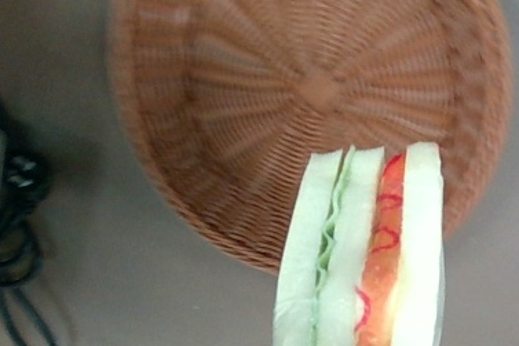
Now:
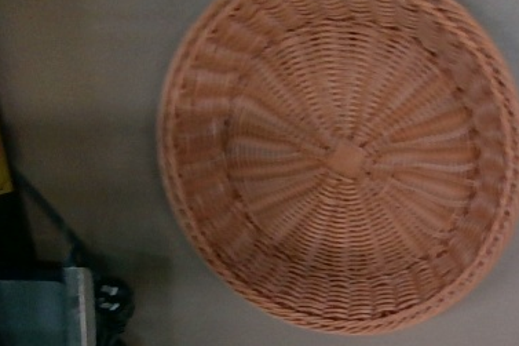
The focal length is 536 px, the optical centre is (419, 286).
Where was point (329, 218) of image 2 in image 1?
[286, 149]
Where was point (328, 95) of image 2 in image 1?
[314, 16]
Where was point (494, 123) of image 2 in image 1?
[479, 94]
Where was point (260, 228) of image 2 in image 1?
[208, 140]
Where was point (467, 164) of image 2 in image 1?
[441, 130]
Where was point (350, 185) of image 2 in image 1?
[316, 119]
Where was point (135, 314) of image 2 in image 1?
[49, 198]
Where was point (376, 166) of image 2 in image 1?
[348, 106]
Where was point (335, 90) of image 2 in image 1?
[323, 12]
